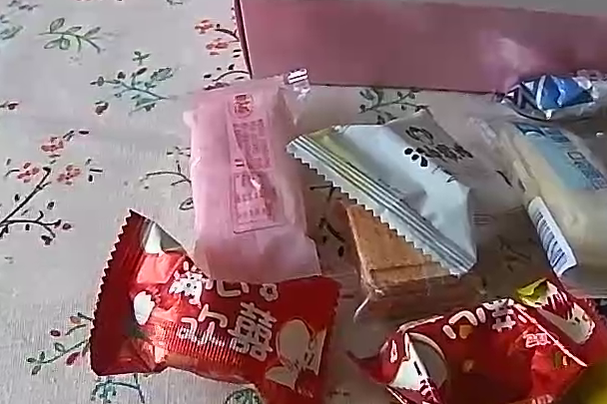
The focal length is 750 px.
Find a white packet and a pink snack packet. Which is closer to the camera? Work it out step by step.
White packet: pixel (604, 239), depth ~ 20.3 cm
Pink snack packet: pixel (243, 176), depth ~ 24.0 cm
Compare the depths: 20.3 < 24.0
Closer to the camera: white packet
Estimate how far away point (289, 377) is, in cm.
21.3
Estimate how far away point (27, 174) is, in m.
0.286
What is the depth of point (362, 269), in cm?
22.9
